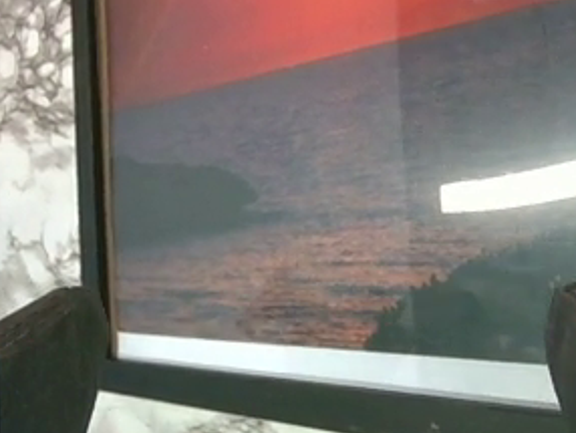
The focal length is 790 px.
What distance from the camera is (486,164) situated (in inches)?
12.00

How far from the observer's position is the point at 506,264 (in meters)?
0.299

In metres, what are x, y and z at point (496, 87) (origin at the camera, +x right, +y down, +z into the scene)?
(0.081, -0.050, 0.300)

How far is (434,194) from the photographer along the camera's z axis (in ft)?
1.063

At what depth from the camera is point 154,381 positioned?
0.468 metres

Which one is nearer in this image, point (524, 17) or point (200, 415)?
point (524, 17)

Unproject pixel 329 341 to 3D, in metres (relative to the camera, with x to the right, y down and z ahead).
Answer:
(0.020, 0.058, 0.369)

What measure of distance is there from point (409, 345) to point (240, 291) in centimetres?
11.2

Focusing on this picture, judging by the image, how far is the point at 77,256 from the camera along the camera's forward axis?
1.820ft

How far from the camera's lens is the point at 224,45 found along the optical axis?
1.372 feet

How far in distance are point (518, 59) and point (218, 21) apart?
0.606ft

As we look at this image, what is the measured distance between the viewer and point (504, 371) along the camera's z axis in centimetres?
29.9

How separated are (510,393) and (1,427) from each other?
228 millimetres

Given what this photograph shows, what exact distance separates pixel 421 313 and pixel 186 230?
16.5cm

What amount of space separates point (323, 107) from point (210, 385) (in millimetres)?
165

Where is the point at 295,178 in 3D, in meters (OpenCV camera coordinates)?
(0.004, -0.019, 0.382)

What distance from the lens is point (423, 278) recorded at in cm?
32.8

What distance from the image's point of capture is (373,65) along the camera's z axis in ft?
1.131

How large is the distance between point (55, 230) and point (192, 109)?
0.625 ft
